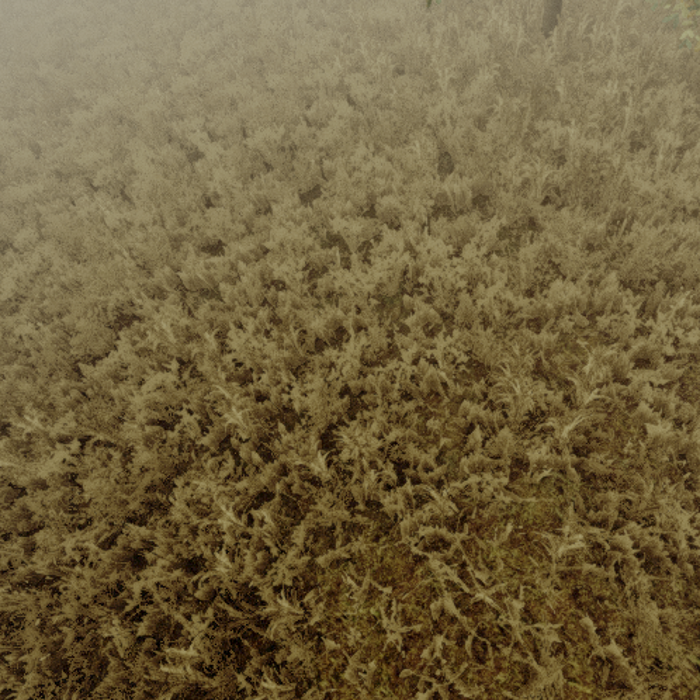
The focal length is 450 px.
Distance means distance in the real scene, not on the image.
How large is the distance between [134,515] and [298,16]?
34.0 feet

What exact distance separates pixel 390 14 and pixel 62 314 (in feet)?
25.3

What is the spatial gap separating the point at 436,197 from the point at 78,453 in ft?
18.6

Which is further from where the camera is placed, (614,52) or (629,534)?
(614,52)

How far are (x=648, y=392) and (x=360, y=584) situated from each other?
323 centimetres

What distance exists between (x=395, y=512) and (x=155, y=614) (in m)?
2.53

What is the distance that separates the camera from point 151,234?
7400 millimetres

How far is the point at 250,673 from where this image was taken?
353 cm

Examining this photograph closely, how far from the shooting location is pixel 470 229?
579 centimetres

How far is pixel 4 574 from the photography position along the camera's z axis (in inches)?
182

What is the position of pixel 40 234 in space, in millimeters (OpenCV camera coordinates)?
(-5568, -2042, 8429)

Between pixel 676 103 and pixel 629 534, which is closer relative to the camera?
pixel 629 534

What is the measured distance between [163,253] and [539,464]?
19.1ft

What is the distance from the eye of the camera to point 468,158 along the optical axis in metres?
6.52

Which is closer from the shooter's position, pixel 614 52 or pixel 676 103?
pixel 676 103

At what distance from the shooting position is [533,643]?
11.4 ft

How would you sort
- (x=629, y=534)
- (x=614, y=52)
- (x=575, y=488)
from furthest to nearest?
1. (x=614, y=52)
2. (x=575, y=488)
3. (x=629, y=534)

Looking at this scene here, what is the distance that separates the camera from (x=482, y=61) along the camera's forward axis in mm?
7033

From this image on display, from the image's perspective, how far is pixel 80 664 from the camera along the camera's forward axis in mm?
4177

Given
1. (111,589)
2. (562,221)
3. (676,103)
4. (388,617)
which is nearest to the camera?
(388,617)

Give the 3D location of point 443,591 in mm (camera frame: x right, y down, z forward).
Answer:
(815, 2102, 3728)

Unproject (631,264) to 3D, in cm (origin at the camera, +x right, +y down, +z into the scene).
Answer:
(310, -91, 495)

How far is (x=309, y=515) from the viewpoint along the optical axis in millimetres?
4263
